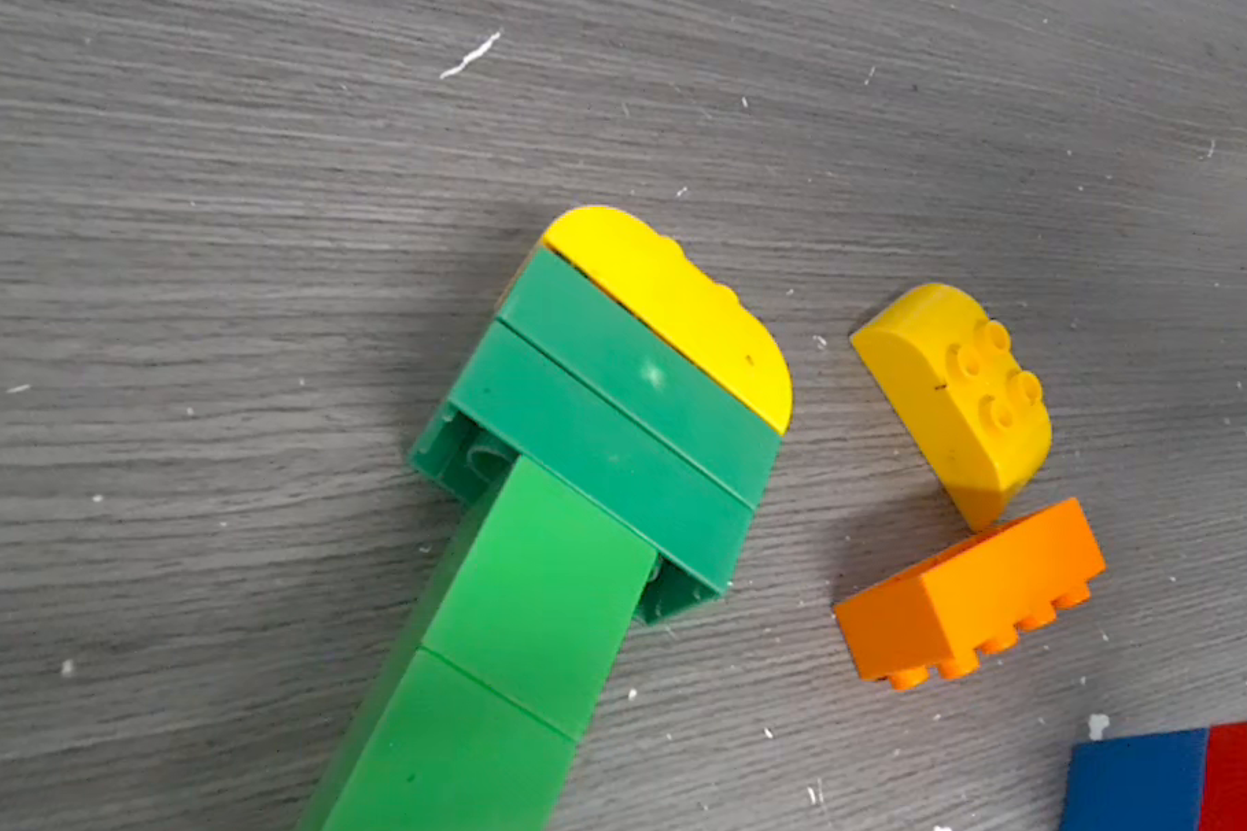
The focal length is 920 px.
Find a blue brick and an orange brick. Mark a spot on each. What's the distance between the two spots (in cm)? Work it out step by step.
Blue brick: at (1131, 800), depth ≈ 23.0 cm
Orange brick: at (948, 612), depth ≈ 20.3 cm
Difference across the image ≈ 7.2 cm
Depth difference = 23.0 - 20.3 = 2.7 cm
Straight-line distance = √(difference across the image² + depth difference²) = √(7.2² + 2.7²) = 7.7 cm
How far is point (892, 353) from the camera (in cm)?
24.8
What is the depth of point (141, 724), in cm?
15.4
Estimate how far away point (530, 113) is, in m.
0.227
